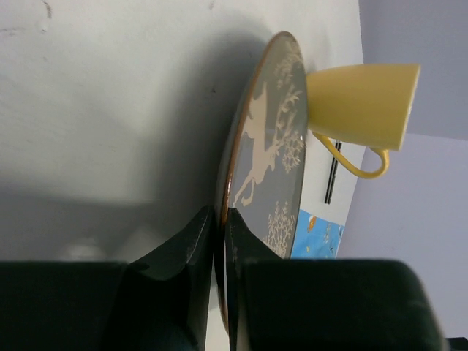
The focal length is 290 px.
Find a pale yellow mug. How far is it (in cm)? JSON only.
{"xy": [360, 102], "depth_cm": 25.5}
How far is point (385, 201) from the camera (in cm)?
89.1
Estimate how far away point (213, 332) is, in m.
0.245
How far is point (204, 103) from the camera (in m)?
0.165
